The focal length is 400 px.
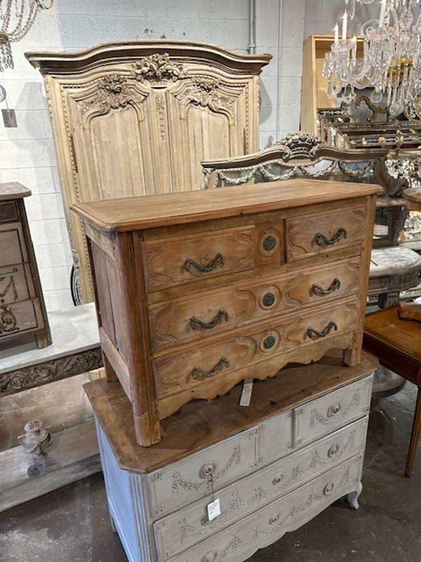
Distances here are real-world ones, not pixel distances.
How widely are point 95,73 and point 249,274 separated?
2.10m

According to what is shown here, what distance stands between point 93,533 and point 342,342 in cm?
128

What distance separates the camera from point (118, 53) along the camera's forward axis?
8.32 feet

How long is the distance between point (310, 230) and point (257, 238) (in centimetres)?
19

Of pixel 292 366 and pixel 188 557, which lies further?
pixel 292 366

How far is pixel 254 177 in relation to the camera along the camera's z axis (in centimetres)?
244

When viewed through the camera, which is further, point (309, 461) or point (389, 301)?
point (389, 301)

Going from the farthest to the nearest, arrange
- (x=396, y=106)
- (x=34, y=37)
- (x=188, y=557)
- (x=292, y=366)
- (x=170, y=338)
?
(x=396, y=106) > (x=34, y=37) > (x=292, y=366) > (x=188, y=557) > (x=170, y=338)

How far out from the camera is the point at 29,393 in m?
2.66

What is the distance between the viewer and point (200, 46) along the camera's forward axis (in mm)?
2678

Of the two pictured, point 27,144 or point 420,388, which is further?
point 27,144

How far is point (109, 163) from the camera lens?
273 cm

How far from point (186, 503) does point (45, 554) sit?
804 millimetres

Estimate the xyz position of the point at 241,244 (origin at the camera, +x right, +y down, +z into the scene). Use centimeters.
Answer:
(8, -10, 109)

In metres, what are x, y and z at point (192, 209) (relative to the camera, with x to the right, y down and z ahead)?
(-0.05, -0.18, 1.04)

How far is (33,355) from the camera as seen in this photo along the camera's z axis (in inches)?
64.9

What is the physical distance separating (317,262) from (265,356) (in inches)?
13.1

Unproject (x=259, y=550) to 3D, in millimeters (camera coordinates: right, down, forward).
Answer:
(187, 1030, 1534)

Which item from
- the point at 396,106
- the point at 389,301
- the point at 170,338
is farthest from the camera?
the point at 396,106

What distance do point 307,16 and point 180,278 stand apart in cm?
356

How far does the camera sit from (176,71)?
2.68 metres

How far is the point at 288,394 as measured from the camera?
1352 millimetres

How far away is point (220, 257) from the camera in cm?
107
